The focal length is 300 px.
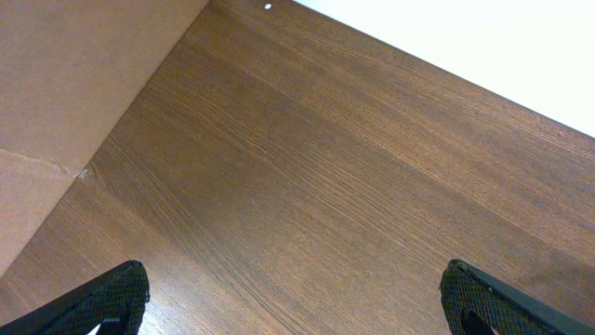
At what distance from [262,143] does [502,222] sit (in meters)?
0.337

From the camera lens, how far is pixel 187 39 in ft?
1.717

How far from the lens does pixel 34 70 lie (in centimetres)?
36.6

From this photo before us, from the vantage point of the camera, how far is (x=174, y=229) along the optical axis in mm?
445

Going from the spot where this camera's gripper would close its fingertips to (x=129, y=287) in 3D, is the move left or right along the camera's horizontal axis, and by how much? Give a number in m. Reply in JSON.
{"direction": "left", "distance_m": 0.047}

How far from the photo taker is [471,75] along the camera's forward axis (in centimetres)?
41.8

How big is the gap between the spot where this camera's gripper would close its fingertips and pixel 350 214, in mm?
322

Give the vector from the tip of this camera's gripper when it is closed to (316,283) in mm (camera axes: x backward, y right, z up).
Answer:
(-300, 24, -117)

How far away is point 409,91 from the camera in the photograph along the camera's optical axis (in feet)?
1.431

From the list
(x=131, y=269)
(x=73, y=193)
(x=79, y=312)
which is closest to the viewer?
(x=79, y=312)

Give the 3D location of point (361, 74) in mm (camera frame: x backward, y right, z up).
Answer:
(-455, 94, 141)

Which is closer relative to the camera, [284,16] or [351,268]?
[351,268]

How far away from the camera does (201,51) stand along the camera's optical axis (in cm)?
51.2

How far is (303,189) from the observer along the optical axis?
427 mm

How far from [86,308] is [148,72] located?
0.524 metres

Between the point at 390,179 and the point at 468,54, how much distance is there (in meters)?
0.190

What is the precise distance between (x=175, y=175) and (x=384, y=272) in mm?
334

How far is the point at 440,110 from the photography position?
0.423 meters

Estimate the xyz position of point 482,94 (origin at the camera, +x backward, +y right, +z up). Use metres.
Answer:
(-0.419, 0.257, 0.103)

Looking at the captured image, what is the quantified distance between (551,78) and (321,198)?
0.309 metres

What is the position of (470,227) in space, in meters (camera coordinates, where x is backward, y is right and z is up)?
(-0.380, 0.218, -0.075)

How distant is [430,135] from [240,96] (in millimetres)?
291

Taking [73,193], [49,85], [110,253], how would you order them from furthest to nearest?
[73,193]
[110,253]
[49,85]

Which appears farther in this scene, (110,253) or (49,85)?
(110,253)

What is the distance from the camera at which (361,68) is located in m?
0.457

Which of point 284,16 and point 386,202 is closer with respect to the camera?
point 386,202

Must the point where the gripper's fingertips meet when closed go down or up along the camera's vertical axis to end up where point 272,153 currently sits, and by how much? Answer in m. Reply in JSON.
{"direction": "up", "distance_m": 0.056}
